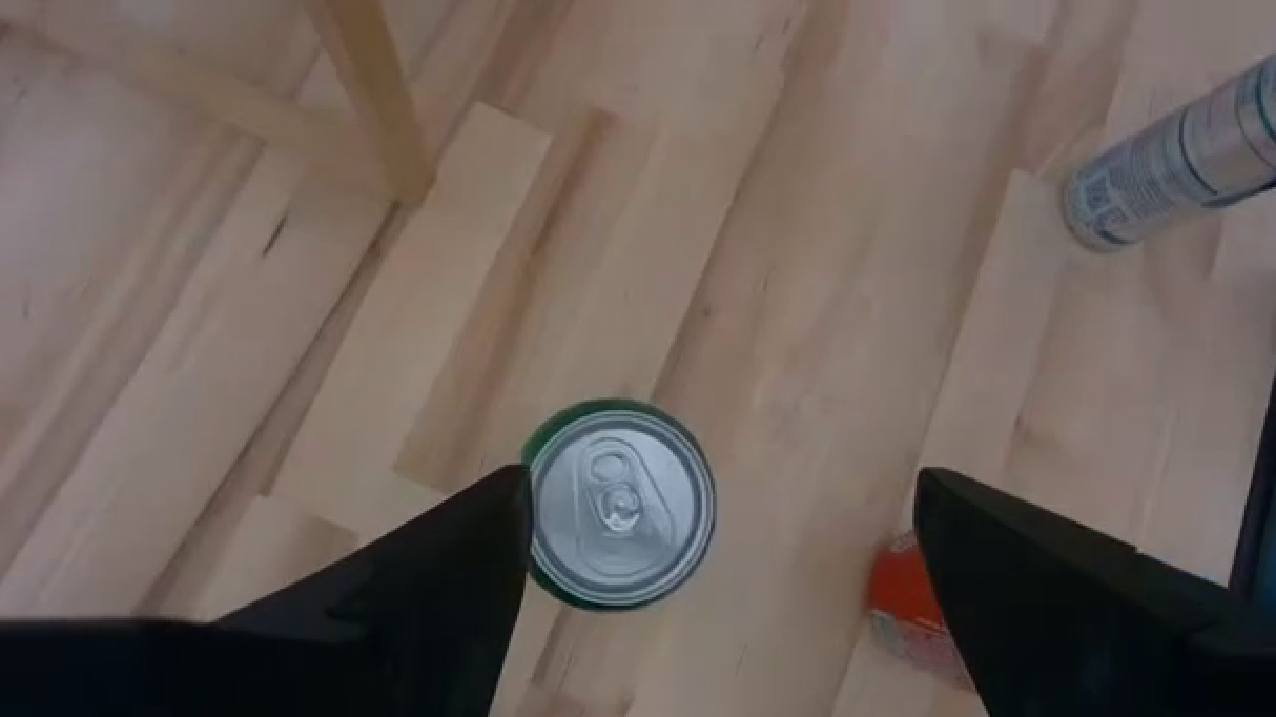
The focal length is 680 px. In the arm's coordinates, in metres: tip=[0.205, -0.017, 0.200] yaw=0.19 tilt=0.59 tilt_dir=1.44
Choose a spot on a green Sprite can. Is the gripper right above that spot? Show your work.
Green Sprite can: pixel (623, 484)
Where the gripper would land: (650, 515)
Offset right in the picture ~ -0.008 m
Offset up in the picture ~ 0.009 m
Picture right, in the arm's axes = (cos(yaw), sin(yaw)) = (cos(0.19), sin(0.19)) = (0.982, 0.189)
Picture up, in the arm's axes = (-sin(yaw), cos(yaw)) = (-0.189, 0.982)
Move = offset right * picture right + offset up * picture up = -0.008 * (0.982, 0.189) + 0.009 * (-0.189, 0.982) = (-0.010, 0.007) m
New position = tip + move = (0.205, -0.017) + (-0.010, 0.007) = (0.195, -0.010) m
Length of the move = sqrt((-0.010)**2 + 0.007**2) = 0.012 m
Lined up (within 0.02 m)? 0.012 < 0.02, so yes
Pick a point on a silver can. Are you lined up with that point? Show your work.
Silver can: pixel (1249, 137)
Where the gripper would land: (650, 515)
Offset right in the picture ~ 0.258 m
Offset up in the picture ~ 0.158 m
Picture right, in the arm's axes = (cos(yaw), sin(yaw)) = (cos(0.19), sin(0.19)) = (0.982, 0.189)
Picture up, in the arm's axes = (-sin(yaw), cos(yaw)) = (-0.189, 0.982)
Move = offset right * picture right + offset up * picture up = 0.258 * (0.982, 0.189) + 0.158 * (-0.189, 0.982) = (0.223, 0.204) m
New position = tip + move = (0.205, -0.017) + (0.223, 0.204) = (0.428, 0.187) m
Length of the move = sqrt(0.223**2 + 0.204**2) = 0.302 m
Lined up (within 0.02 m)? 0.302 >= 0.02, so no
